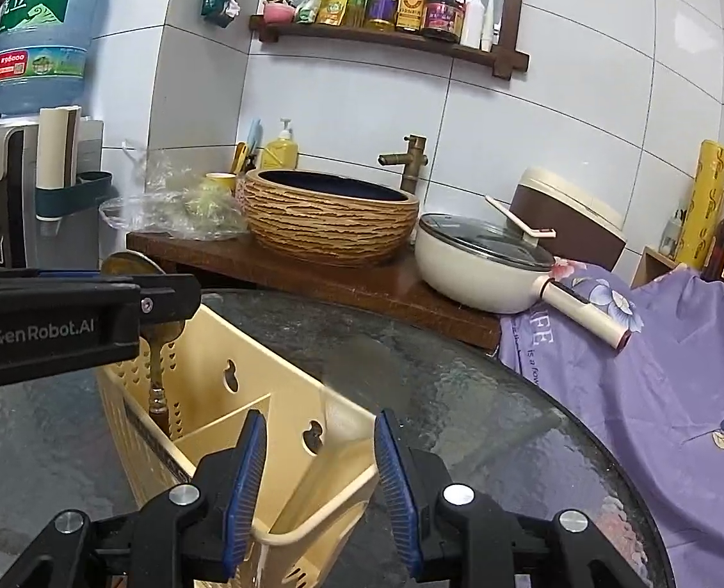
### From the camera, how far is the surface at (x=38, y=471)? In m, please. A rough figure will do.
About 0.21 m

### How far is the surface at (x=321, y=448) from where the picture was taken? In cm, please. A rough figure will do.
About 17 cm

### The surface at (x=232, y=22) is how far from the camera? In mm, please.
About 861 mm

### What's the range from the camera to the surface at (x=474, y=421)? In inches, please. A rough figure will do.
About 16 in

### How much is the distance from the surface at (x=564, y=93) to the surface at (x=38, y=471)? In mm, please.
About 1274 mm

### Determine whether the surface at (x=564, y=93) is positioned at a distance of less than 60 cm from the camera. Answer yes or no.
No

